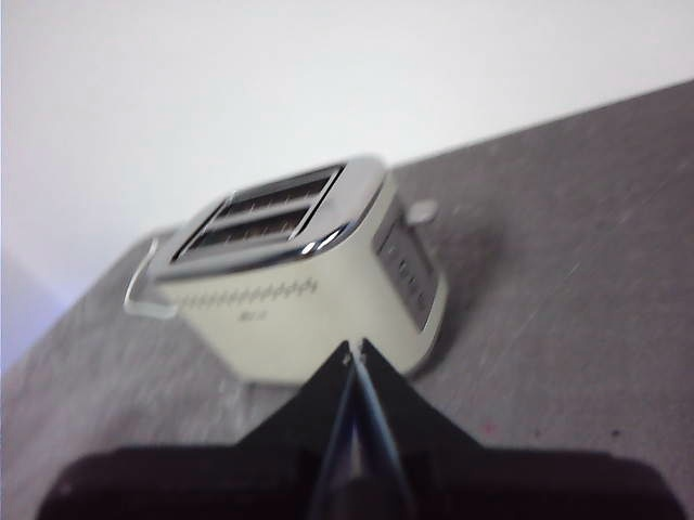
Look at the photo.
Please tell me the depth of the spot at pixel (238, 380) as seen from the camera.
0.580 m

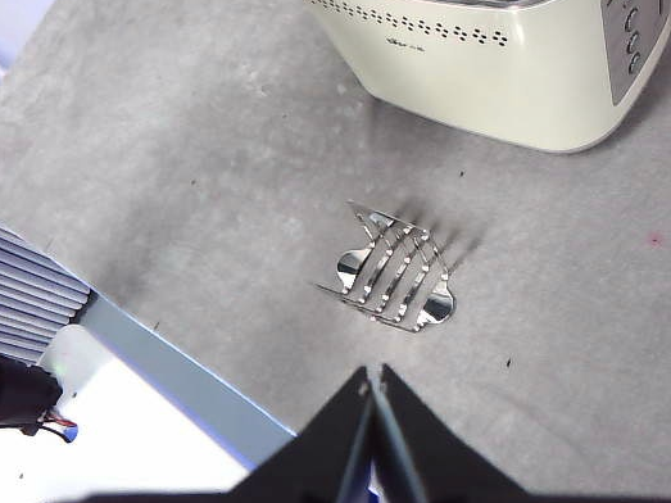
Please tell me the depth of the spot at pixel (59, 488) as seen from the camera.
0.603 m

